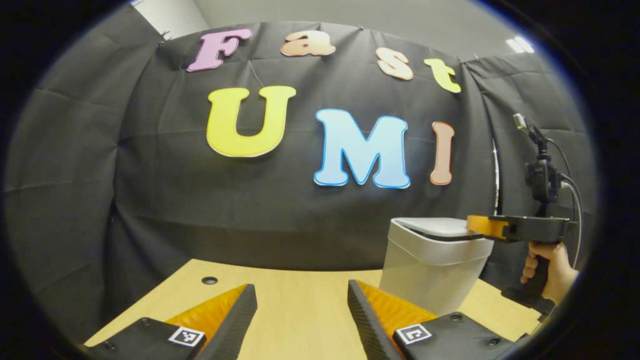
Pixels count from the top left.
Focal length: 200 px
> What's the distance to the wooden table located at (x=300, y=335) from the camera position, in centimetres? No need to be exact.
33 cm
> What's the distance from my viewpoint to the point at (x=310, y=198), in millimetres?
684 mm
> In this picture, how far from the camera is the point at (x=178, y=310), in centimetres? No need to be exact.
32 cm
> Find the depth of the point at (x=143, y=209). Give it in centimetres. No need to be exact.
61 cm
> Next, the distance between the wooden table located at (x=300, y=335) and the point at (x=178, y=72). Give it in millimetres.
1195 mm
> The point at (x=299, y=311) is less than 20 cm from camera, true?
No
